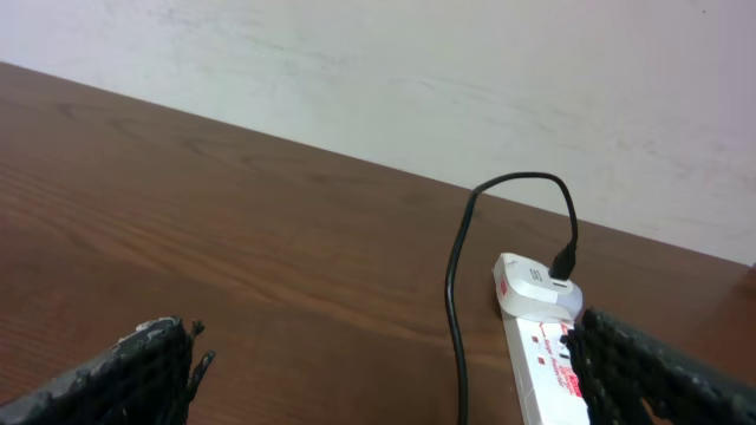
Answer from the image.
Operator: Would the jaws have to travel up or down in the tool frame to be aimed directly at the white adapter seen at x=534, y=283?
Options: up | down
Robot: down
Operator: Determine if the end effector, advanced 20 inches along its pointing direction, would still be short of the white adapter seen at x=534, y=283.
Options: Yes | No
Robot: No
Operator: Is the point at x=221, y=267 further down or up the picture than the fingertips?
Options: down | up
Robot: up
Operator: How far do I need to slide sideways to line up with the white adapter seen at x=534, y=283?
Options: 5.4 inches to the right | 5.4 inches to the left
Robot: 5.4 inches to the right
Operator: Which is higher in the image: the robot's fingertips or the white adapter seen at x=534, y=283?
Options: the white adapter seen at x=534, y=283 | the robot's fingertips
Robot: the white adapter seen at x=534, y=283
